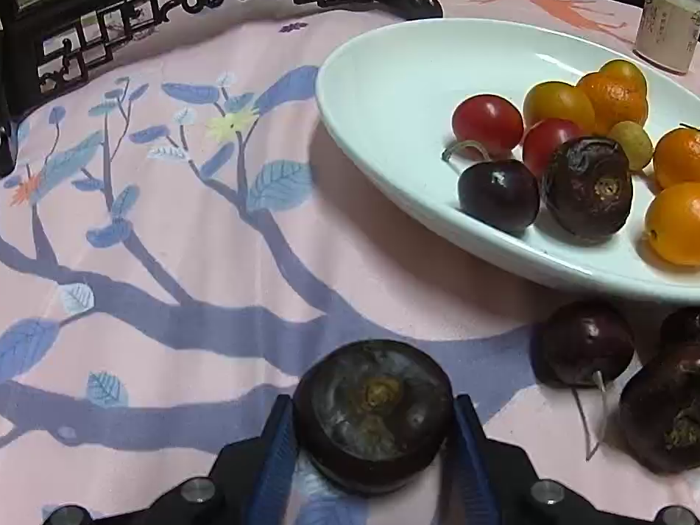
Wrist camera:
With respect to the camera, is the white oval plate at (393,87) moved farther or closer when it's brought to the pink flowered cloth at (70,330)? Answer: Closer
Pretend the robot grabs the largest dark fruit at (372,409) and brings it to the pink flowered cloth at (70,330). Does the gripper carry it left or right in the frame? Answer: Left
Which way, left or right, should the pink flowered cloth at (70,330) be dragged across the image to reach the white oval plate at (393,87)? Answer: Right
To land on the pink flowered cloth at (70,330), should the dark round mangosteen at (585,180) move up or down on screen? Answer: Down
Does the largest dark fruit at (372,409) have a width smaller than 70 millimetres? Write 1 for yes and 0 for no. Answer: 1
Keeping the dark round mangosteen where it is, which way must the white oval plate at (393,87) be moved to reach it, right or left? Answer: Right
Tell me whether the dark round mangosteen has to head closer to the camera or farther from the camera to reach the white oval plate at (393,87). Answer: Farther
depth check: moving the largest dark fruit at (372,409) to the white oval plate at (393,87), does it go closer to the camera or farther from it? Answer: Farther
